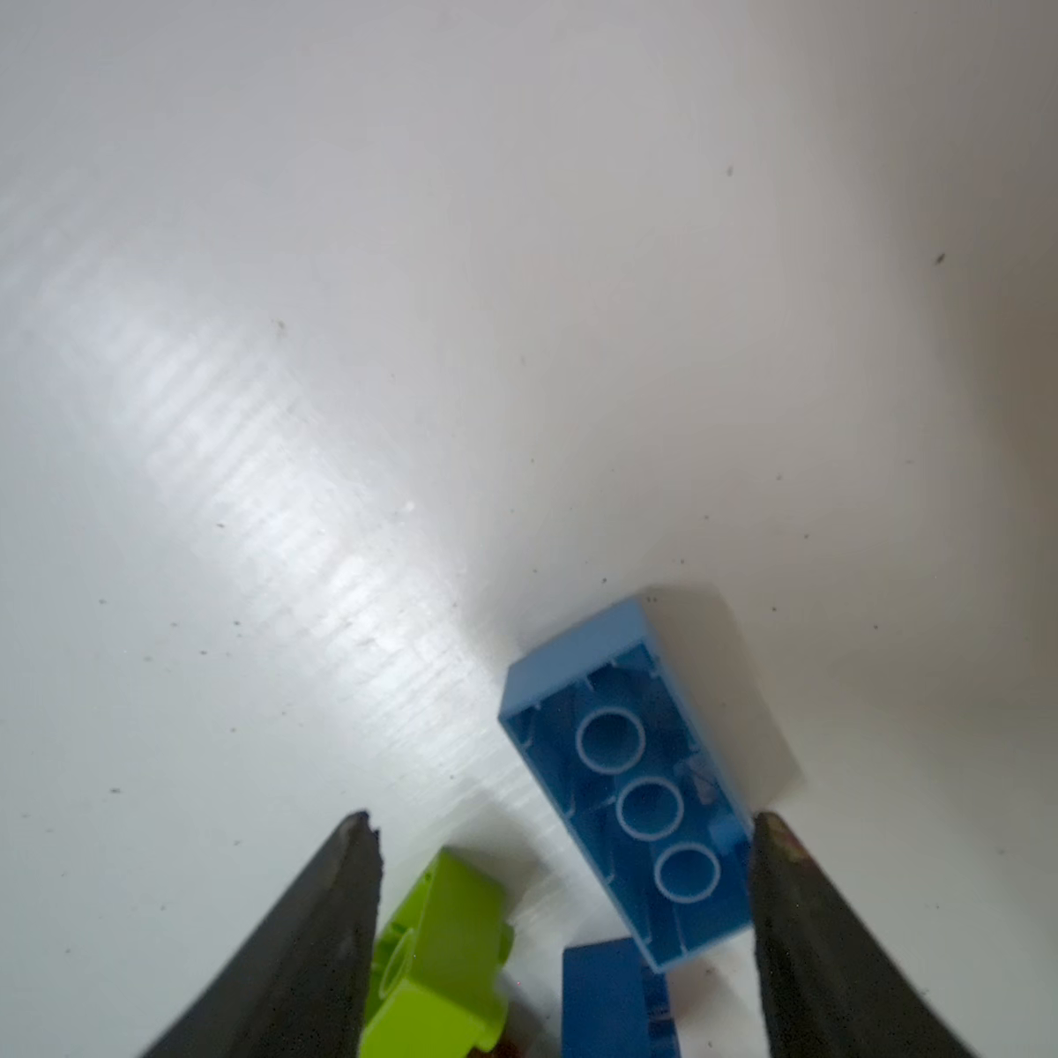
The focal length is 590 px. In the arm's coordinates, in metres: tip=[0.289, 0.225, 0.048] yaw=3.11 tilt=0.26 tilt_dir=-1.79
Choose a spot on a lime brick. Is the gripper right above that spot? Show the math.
Lime brick: pixel (436, 961)
Spot straight below the gripper: (558, 781)
Error right in the image: about -0.024 m
Error up in the image: about -0.037 m
Image right, in the arm's axes = (cos(yaw), sin(yaw)) = (cos(3.11), sin(3.11)) = (-1.000, 0.032)
Image up, in the arm's axes = (-sin(yaw), cos(yaw)) = (-0.032, -1.000)
Move = error right * image right + error up * image up = -0.024 * (-1.000, 0.032) + (-0.037) * (-0.032, -1.000) = (0.025, 0.036) m
New position = tip + move = (0.289, 0.225) + (0.025, 0.036) = (0.314, 0.261) m
Length of the move = sqrt(0.025^2 + 0.036^2) = 0.044 m
Lined up (within 0.02 m)? 0.044 >= 0.02, so no
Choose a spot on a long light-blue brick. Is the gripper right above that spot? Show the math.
Long light-blue brick: pixel (629, 786)
Spot straight below the gripper: (558, 781)
Error right in the image: about 0.014 m
Error up in the image: about 0.000 m
Image right, in the arm's axes = (cos(yaw), sin(yaw)) = (cos(3.11), sin(3.11)) = (-1.000, 0.032)
Image up, in the arm's axes = (-sin(yaw), cos(yaw)) = (-0.032, -1.000)
Move = error right * image right + error up * image up = 0.014 * (-1.000, 0.032) + 0.000 * (-0.032, -1.000) = (-0.014, 0.000) m
New position = tip + move = (0.289, 0.225) + (-0.014, 0.000) = (0.275, 0.225) m
Length of the move = sqrt((-0.014)^2 + 0.000^2) = 0.014 m
Lined up (within 0.02 m)? 0.014 < 0.02, so yes
